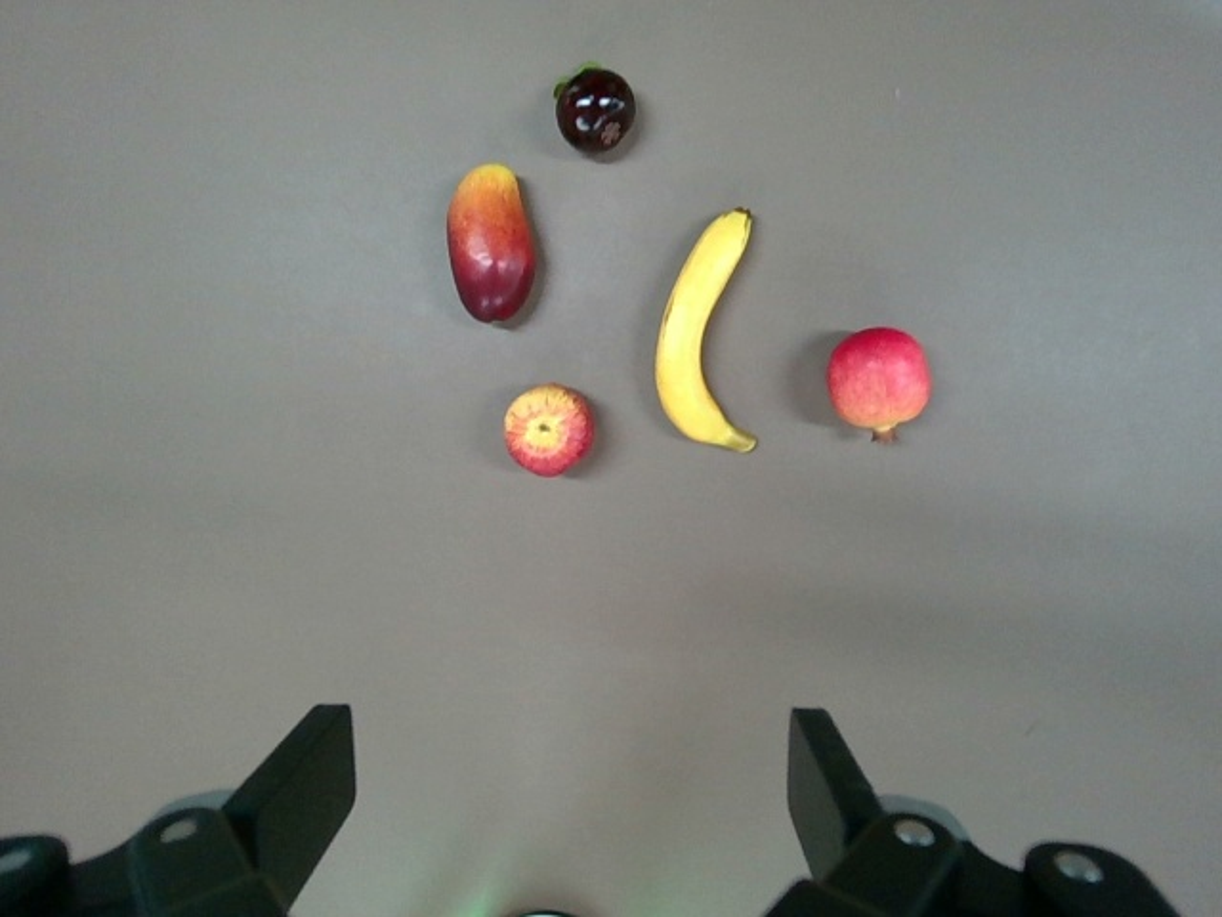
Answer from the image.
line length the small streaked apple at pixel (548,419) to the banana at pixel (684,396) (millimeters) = 108
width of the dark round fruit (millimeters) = 59
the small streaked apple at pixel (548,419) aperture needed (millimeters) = 73
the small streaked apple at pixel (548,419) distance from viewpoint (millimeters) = 571
